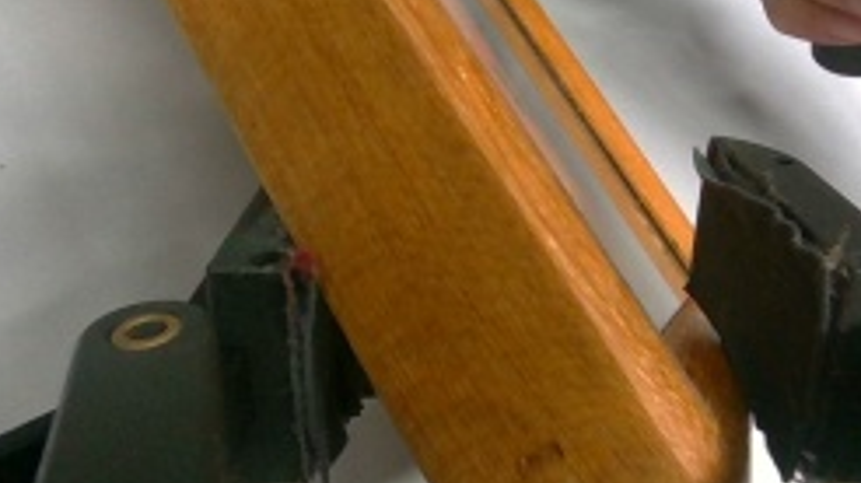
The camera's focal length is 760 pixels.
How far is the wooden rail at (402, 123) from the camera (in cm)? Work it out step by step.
Actual span ≈ 2.6 cm
Edges: (273, 199), (488, 74)
Span in the image = √((488 − 273)² + (199 − 74)²) = 249 px
Distance = focal length × actual span ÷ span in the image = 760 × 2.6 ÷ 249 = 7.9 cm
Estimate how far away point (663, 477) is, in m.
0.070
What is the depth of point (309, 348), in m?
0.074
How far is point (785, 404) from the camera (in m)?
0.080
